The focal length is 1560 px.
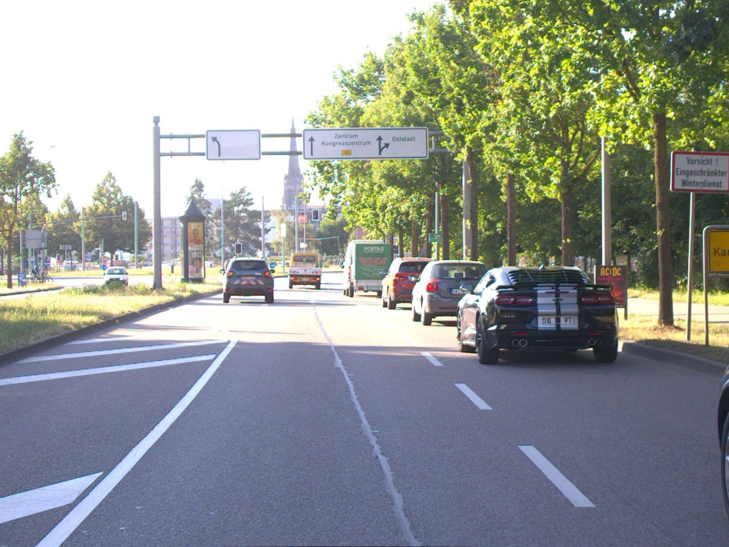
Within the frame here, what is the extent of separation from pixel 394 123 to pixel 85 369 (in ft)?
161

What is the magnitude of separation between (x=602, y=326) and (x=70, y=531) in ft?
40.7

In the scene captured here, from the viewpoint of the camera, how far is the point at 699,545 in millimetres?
8354

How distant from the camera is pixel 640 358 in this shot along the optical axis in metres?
21.0

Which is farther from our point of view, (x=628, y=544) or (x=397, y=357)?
(x=397, y=357)

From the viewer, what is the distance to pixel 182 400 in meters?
16.4

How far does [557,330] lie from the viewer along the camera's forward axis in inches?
789

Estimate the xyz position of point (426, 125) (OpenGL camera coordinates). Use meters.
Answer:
(2.47, 5.88, -62.40)

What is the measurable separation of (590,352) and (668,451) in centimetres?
814

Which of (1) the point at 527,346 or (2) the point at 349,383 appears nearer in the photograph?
(2) the point at 349,383

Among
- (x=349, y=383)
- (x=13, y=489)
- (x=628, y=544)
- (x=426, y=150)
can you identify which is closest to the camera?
(x=628, y=544)

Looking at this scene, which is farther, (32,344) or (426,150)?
(426,150)

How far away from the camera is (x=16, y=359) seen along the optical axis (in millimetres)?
21143

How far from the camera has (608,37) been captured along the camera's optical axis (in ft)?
86.1

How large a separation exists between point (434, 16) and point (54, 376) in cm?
3927

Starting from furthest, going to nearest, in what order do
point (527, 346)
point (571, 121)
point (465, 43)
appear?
point (465, 43)
point (571, 121)
point (527, 346)

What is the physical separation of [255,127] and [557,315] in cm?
4515

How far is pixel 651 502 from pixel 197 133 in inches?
2102

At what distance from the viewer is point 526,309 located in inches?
805

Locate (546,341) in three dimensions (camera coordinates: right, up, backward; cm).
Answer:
(233, -87, -2005)

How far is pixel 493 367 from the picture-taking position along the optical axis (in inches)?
830

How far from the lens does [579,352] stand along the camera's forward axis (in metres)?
20.3

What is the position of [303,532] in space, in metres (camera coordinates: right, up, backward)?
(-0.34, -1.43, -8.67)
